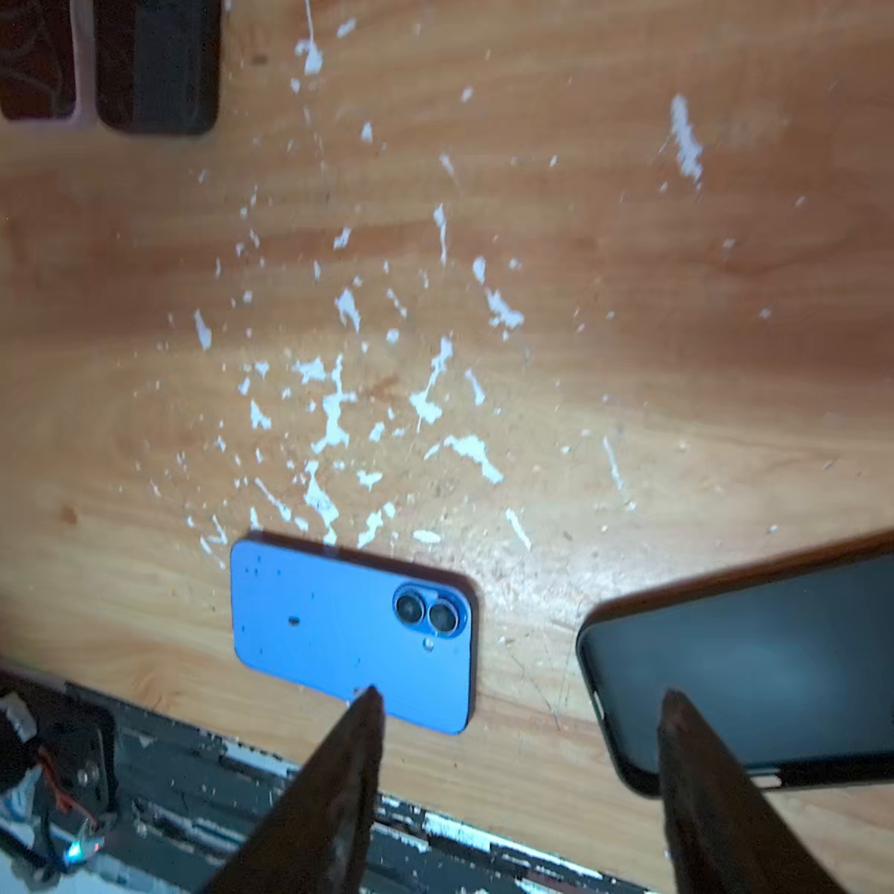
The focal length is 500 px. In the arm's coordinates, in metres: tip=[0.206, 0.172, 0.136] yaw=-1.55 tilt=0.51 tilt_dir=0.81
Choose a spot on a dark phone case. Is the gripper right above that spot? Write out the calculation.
Dark phone case: at (797, 647)
Where the gripper would land: (623, 527)
Gap right in the image ≈ 0.065 m
Gap up in the image ≈ -0.034 m
Image right, in the arm's axes = (cos(yaw), sin(yaw)) = (cos(-1.55), sin(-1.55)) = (0.021, -1.000)
Image up, in the arm's axes = (-sin(yaw), cos(yaw)) = (1.000, 0.021)
Move = gap right × image right + gap up × image up = 0.065 × (0.021, -1.000) + (-0.034) × (1.000, 0.021) = (-0.033, -0.066) m
Target = tip + move = (0.206, 0.172) + (-0.033, -0.066) = (0.173, 0.106) m
Distance to move = √((-0.033)² + (-0.066)²) = 0.074 m
Lined up (within 0.02 m)? 0.074 ≥ 0.02, so no
